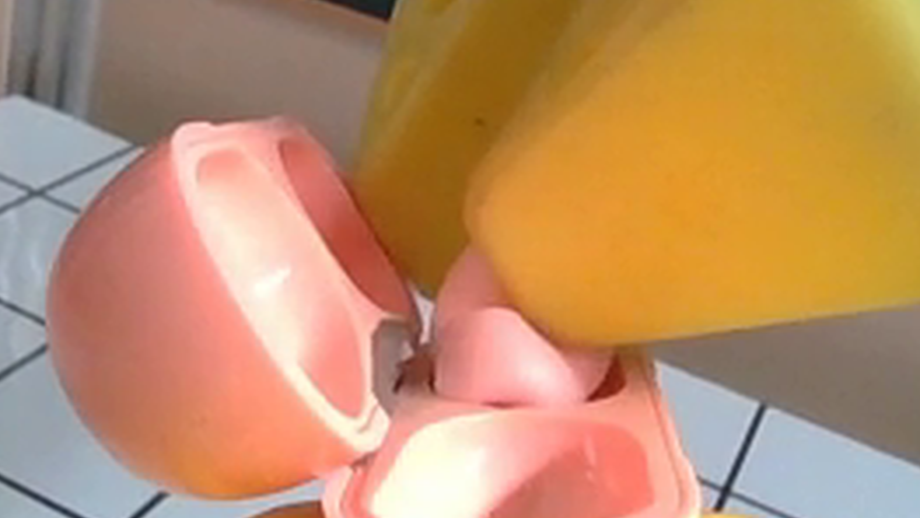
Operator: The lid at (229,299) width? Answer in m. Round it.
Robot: 0.02 metres.
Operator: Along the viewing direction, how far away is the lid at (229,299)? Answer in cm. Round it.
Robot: 7 centimetres.
